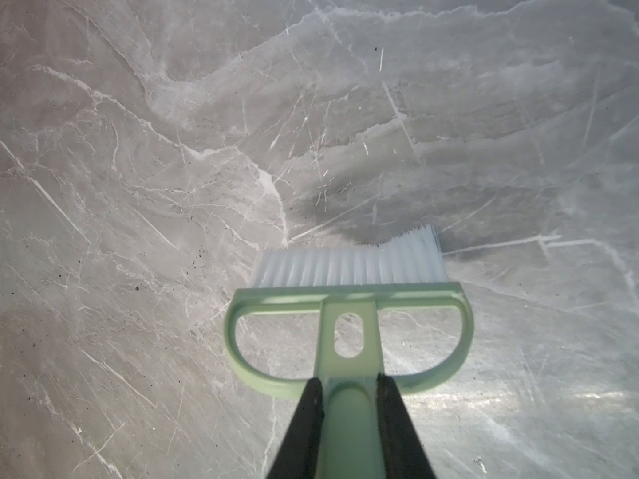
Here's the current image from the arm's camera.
Which is the more faraway one, pixel (305,130) or pixel (195,105)?
Answer: pixel (195,105)
How far away does pixel (584,108) sit from the point where this was shot? Roughly is fine.
Answer: 122 mm
Say which is nearer to the lens: pixel (608,450) or pixel (128,310).
Answer: pixel (608,450)
Estimate the extra distance from the camera to pixel (147,78) compared with pixel (246,161). Roughly is fine.
Answer: 44 mm
